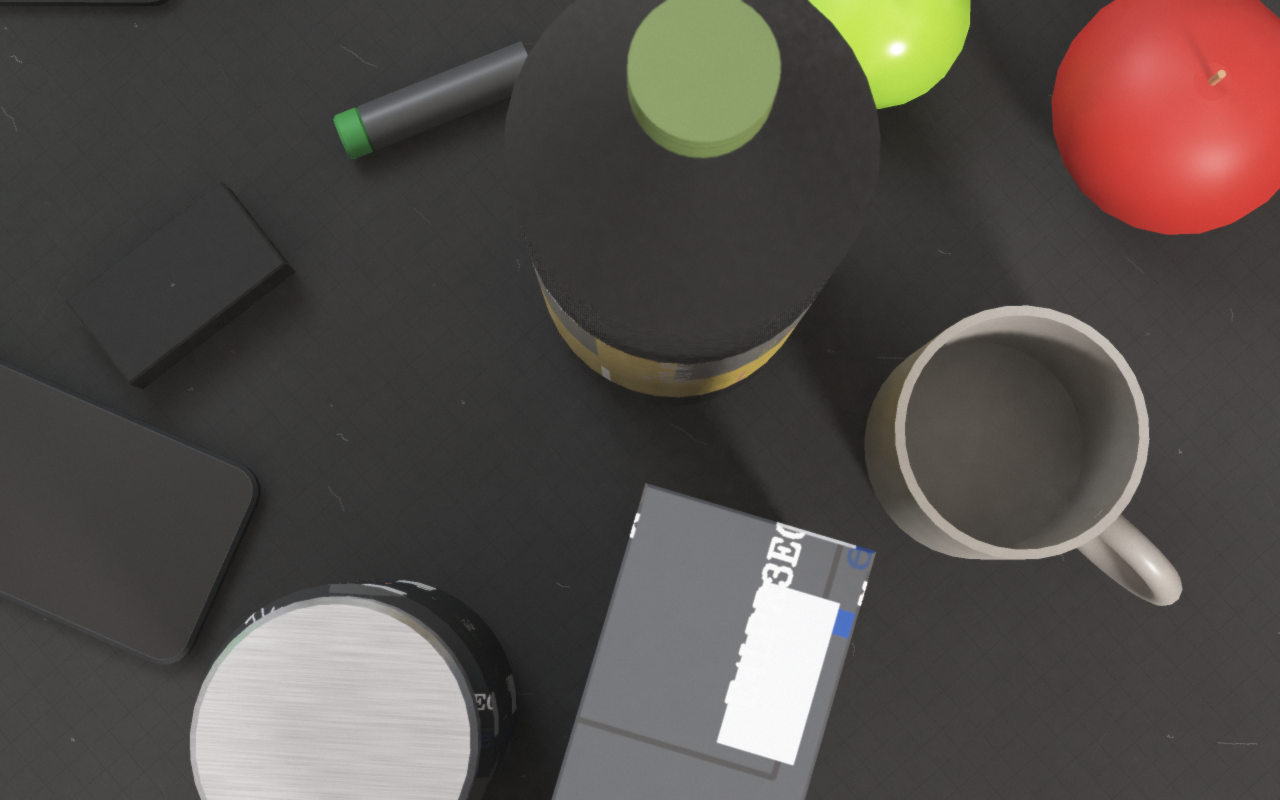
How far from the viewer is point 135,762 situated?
70.3 centimetres

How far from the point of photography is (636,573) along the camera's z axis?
0.499 m

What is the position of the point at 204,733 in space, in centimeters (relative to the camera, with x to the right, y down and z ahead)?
(-11.9, 9.1, 56.7)

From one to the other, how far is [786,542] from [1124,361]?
17.9 cm

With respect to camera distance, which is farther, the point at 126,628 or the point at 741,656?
the point at 126,628

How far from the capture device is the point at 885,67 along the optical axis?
67.1 cm

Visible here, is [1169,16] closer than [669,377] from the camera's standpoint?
No

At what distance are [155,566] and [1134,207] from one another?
345 mm

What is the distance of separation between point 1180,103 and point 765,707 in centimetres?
26.2

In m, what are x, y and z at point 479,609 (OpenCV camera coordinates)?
(-0.055, 0.071, 0.708)

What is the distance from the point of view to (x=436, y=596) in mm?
657

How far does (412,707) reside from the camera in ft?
1.862

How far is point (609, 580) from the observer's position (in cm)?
70.9

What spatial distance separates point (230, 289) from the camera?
0.694m

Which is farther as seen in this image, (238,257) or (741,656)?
(238,257)

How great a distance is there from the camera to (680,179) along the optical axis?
1.423 ft

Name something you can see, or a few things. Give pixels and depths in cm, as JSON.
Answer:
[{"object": "marker", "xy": [431, 101], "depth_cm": 70.4}]

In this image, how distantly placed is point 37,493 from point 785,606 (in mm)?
314
